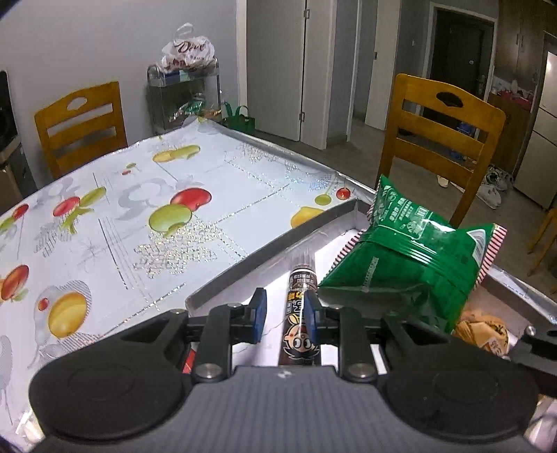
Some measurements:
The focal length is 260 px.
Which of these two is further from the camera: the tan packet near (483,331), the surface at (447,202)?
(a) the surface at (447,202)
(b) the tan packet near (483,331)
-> a
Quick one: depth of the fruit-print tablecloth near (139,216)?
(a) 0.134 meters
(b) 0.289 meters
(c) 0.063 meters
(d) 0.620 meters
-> b
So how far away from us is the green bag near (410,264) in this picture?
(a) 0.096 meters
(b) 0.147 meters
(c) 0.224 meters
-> b
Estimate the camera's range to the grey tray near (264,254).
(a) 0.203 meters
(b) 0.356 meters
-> a
